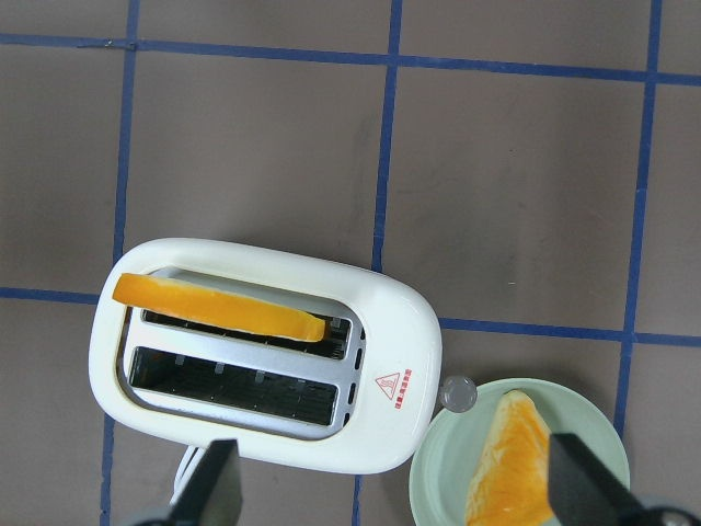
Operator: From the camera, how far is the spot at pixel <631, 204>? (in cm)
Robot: 46.6
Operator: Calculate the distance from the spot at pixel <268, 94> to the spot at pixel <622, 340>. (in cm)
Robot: 40.0
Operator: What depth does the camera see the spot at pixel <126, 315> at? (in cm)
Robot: 31.5
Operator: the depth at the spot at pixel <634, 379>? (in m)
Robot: 0.473
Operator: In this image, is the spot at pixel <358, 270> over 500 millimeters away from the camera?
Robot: no
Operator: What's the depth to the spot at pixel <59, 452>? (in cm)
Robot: 48.8
